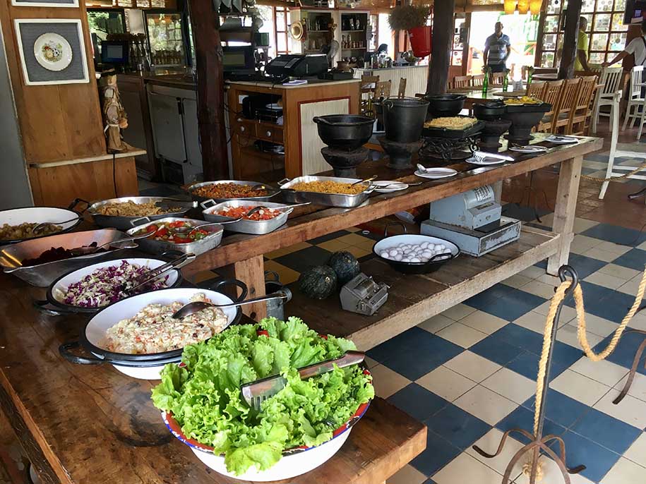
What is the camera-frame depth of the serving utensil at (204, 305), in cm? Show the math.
Edges: (175, 312), (291, 292)
Actual size across the line of sight ~ 28.4 cm
Apparent size = sqrt((291 - 175)**2 + (312 - 292)**2) = 118 px
Focal length ~ 530 px
Depth = focal length * actual size / apparent size = 530 * 28.4 / 118 = 127.6 cm
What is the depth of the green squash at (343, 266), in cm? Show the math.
Edges: (336, 251), (350, 280)
Actual size across the line of sight ~ 17.6 cm
Apparent size = sqrt((350 - 336)**2 + (280 - 251)**2) = 32 px
Depth = focal length * actual size / apparent size = 530 * 17.6 / 32 = 291.5 cm
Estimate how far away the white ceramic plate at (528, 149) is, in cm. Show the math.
Edges: (509, 149), (548, 149)
Actual size across the line of sight ~ 24.3 cm
Apparent size = 548 - 509 = 39 px
Depth = focal length * actual size / apparent size = 530 * 24.3 / 39 = 330.2 cm
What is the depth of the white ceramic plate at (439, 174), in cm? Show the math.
Edges: (414, 175), (457, 172)
Actual size across the line of sight ~ 23.2 cm
Apparent size = sqrt((457 - 414)**2 + (175 - 172)**2) = 43 px
Depth = focal length * actual size / apparent size = 530 * 23.2 / 43 = 286.0 cm
